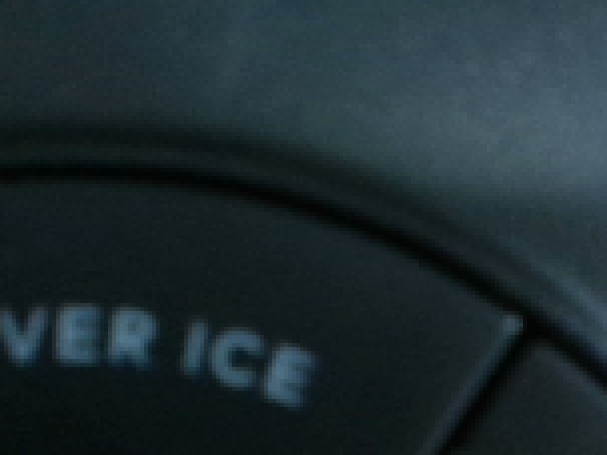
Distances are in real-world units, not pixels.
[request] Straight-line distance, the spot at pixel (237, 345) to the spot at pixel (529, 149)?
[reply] 1.6 cm
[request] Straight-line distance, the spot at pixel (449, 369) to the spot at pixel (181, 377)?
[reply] 1.1 cm
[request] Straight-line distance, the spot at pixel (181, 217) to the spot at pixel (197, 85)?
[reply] 0.6 cm
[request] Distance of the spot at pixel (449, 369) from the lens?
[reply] 5.2 cm
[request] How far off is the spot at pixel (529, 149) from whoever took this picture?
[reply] 5.4 cm
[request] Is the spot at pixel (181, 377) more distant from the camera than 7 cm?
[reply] no
